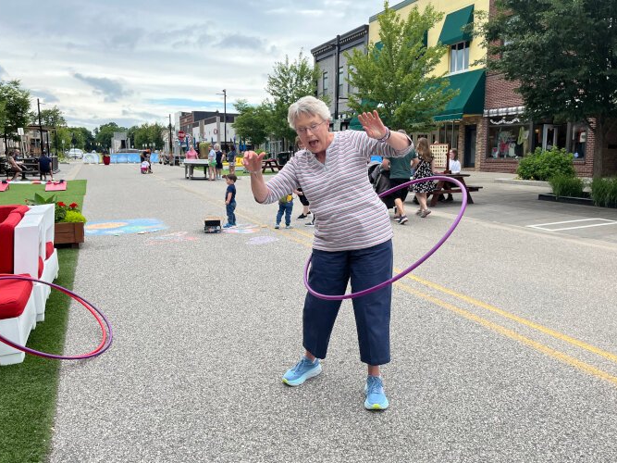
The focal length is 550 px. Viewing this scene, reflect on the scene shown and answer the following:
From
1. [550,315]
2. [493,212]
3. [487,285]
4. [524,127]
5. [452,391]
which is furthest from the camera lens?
[524,127]

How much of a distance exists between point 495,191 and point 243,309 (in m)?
17.1

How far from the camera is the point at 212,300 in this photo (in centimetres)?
612

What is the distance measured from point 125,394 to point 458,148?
32.9 meters

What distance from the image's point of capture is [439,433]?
3201 millimetres

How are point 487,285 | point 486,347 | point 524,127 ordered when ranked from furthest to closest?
point 524,127 > point 487,285 > point 486,347

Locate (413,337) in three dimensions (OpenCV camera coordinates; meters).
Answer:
(0.92, 0.93, 4.86)

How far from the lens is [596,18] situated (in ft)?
44.7

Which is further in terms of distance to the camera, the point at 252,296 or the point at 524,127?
the point at 524,127

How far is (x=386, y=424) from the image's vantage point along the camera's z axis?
3.32 m

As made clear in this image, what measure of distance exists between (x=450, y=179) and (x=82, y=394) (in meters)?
3.44

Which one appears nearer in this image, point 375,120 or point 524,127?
point 375,120

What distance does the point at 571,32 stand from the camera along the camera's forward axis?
1392 centimetres

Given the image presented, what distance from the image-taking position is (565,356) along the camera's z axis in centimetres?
439

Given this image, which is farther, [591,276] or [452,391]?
[591,276]

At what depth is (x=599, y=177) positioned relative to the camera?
16.1 m

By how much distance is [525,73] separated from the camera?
1580 centimetres

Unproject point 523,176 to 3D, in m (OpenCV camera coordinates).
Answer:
(9.71, -2.49, 25.04)

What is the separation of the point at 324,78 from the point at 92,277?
46.9 meters

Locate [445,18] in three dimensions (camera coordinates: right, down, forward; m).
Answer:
(8.19, -12.76, 33.08)

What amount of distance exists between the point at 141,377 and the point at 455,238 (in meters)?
7.53

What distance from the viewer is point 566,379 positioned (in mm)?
3955

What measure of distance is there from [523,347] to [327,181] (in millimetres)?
2390
